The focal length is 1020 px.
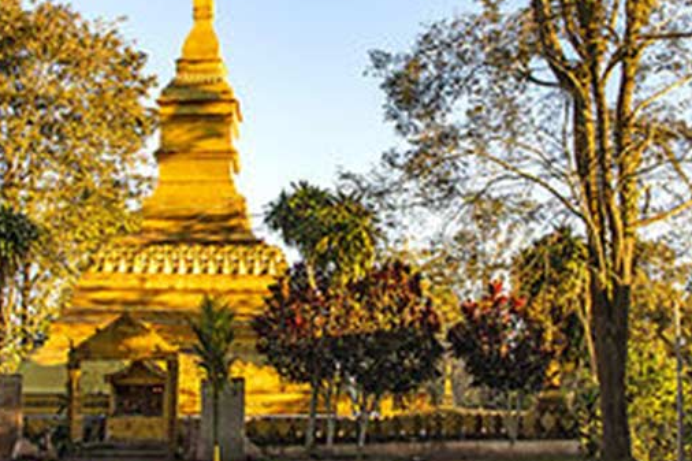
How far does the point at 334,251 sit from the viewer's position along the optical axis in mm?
23033

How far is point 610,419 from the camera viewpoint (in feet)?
57.3

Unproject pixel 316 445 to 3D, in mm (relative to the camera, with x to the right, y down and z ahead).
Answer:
(-625, 4589, 22115)

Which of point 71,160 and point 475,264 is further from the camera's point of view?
point 71,160

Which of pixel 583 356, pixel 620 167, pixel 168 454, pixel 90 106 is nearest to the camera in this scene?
pixel 620 167

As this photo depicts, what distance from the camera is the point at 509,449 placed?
22.1 m

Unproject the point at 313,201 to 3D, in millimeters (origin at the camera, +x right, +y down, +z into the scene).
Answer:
(-765, -691, 24275)

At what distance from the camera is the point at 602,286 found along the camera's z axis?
1744 cm

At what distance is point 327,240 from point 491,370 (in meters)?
4.61

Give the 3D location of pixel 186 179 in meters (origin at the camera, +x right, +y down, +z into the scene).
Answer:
(-5.18, -1.65, 33.14)

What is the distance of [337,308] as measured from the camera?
21.2 m

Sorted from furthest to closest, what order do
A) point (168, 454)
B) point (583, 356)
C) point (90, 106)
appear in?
point (90, 106) → point (583, 356) → point (168, 454)

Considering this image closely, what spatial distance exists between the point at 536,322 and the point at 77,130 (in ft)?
47.7

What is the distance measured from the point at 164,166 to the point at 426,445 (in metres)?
15.3

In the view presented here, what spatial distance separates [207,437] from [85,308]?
9.49 meters

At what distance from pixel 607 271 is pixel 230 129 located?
18.6m

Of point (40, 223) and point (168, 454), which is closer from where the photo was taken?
point (168, 454)

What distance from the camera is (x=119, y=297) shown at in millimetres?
28255

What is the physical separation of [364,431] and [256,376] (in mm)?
5229

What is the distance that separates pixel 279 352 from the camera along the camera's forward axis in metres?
21.5

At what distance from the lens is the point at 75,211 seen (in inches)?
1147

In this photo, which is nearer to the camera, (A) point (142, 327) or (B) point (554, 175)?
(B) point (554, 175)

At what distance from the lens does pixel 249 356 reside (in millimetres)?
26410
